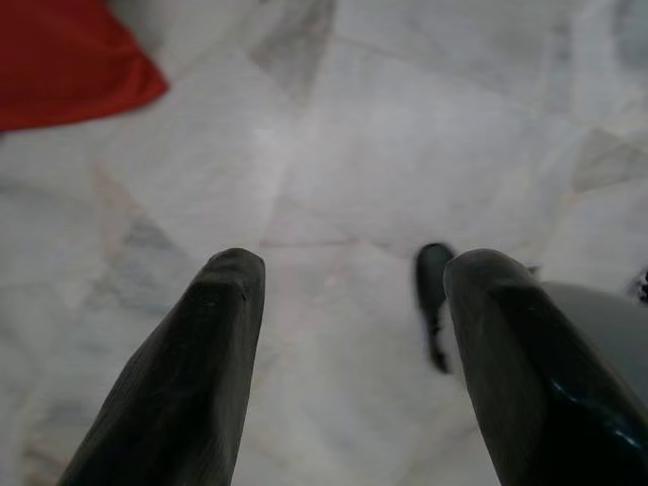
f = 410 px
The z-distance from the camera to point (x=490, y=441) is 0.077 metres.
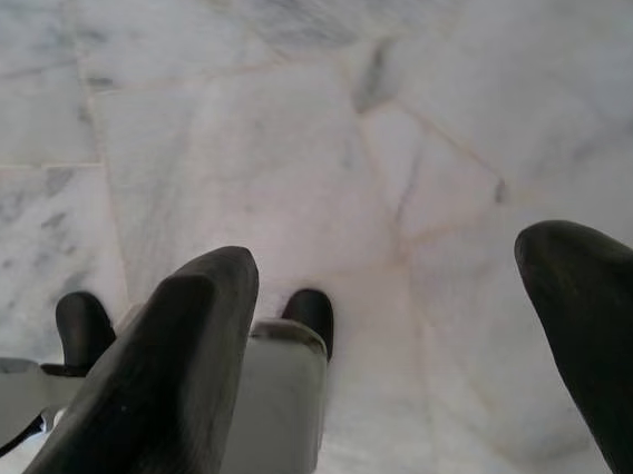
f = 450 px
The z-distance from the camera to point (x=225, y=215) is 0.643 metres.
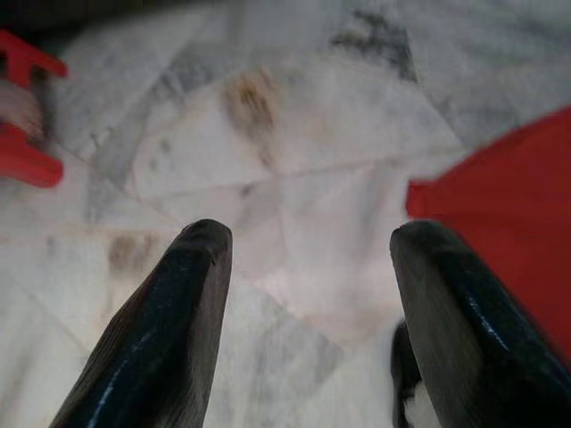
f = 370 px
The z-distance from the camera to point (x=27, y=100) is 0.788 metres.
